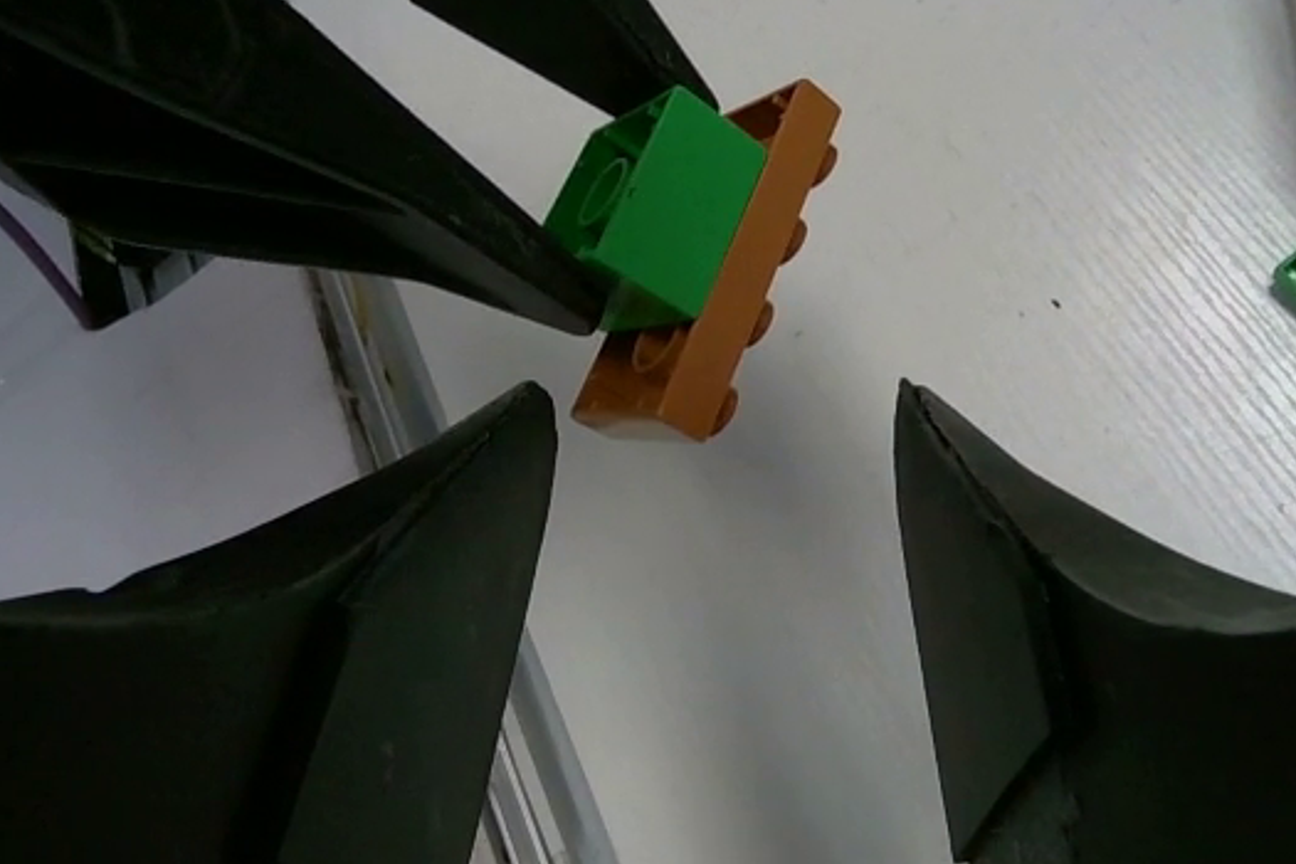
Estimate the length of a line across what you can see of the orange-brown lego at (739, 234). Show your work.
Real size ≈ 6.5 cm
Opposite edges: (640, 435), (813, 88)
Size in pixels = √((813 − 640)² + (435 − 88)²) = 388 px
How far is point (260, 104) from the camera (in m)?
0.106
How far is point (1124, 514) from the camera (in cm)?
27.0
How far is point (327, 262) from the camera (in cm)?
14.8
